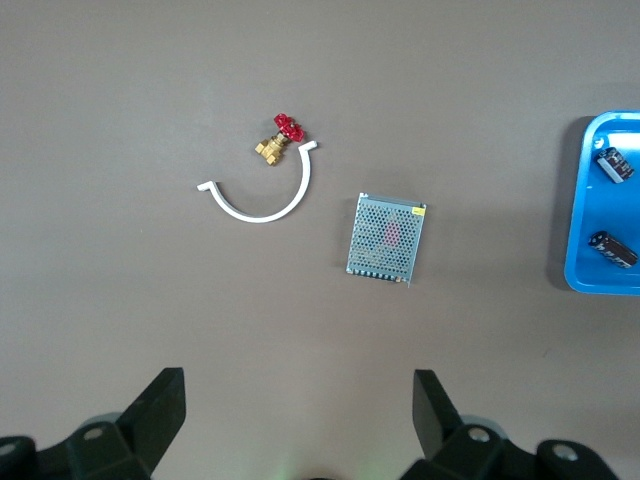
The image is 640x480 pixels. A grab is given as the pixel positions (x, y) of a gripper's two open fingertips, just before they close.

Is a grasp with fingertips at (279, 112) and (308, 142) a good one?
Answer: Yes

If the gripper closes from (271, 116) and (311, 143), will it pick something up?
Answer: Yes

